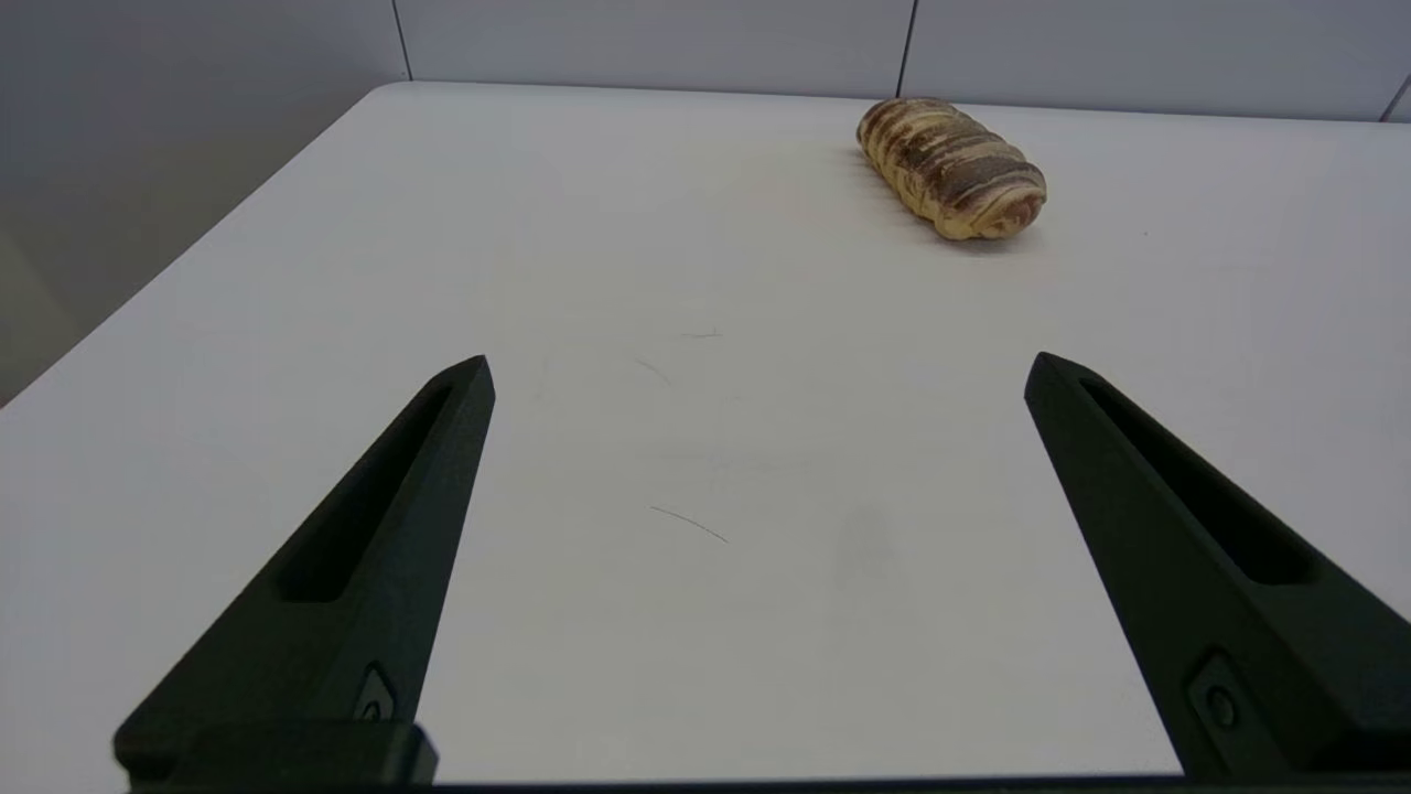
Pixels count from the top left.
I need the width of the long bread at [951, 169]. 0.066 m.
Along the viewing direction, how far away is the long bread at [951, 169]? 0.400 m.
